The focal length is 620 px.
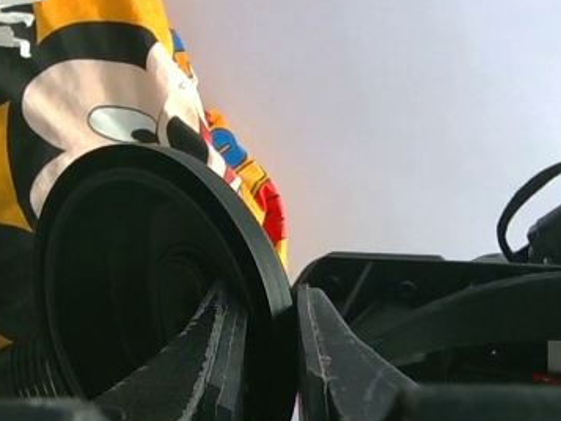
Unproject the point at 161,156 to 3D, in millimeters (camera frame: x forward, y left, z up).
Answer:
(146, 28, 13)

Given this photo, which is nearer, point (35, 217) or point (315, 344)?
point (315, 344)

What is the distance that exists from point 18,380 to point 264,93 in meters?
0.441

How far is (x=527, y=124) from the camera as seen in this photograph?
81.0 centimetres

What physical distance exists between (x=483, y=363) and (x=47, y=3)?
1.697ft

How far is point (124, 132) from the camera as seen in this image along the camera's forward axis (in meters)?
0.640

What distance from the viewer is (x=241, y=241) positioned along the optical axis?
129 mm

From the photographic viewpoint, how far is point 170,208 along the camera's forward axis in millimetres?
156

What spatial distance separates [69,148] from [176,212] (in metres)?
0.487

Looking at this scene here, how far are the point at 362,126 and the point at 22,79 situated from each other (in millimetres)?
408

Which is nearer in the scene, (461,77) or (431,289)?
(431,289)

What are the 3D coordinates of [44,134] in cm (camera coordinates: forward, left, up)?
(58.9, 22.5, 7.3)

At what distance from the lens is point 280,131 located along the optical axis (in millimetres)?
784

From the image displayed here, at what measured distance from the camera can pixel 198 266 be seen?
15.4 centimetres

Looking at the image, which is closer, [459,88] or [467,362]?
[467,362]

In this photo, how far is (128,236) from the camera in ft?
0.564

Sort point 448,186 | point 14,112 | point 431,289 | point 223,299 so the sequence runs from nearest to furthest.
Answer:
point 223,299 < point 431,289 < point 14,112 < point 448,186

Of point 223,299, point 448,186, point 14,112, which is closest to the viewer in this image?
point 223,299

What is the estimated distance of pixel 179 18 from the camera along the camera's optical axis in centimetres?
74.1

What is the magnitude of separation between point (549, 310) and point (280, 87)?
0.605 metres

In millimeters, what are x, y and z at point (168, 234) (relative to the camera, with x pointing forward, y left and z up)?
(161, 29, -6)

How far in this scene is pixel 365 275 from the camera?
0.234m

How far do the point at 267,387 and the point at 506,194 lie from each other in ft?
2.507
